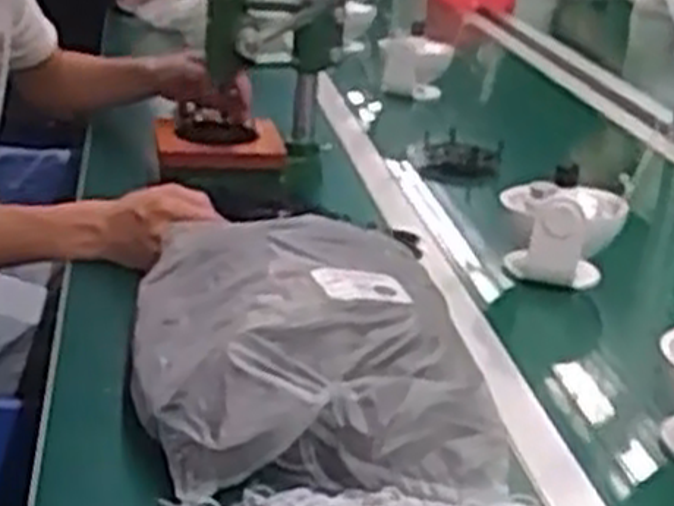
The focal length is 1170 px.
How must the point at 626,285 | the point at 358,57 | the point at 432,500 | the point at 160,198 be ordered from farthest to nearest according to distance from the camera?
1. the point at 358,57
2. the point at 626,285
3. the point at 160,198
4. the point at 432,500

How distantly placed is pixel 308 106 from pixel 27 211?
47.2cm

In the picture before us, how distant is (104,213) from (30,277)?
292mm

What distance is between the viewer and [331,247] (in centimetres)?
99.1

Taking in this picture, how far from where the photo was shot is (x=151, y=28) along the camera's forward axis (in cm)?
253.6

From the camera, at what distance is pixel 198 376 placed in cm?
82.0

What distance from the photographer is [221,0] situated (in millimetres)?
1498

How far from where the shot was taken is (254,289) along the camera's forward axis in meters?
0.91

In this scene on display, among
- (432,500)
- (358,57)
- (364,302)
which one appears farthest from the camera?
(358,57)

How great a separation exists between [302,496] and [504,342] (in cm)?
50.4

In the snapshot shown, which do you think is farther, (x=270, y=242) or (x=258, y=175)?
(x=258, y=175)

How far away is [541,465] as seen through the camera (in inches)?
51.41

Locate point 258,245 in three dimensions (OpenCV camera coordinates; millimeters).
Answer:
(-66, -6, 983)

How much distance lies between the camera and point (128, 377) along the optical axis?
89.3 centimetres

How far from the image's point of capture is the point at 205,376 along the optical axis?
2.685 ft

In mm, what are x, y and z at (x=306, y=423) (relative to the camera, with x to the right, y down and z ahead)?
(-21, 118, 807)

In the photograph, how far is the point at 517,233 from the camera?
1.22 meters

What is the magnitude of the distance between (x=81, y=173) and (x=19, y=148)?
0.17m

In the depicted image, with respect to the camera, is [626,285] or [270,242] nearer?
[270,242]

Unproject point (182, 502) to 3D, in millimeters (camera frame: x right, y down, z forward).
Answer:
(-101, 164, 756)

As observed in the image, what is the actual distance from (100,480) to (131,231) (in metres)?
0.40

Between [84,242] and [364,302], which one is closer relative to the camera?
[364,302]

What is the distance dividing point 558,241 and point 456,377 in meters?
0.35
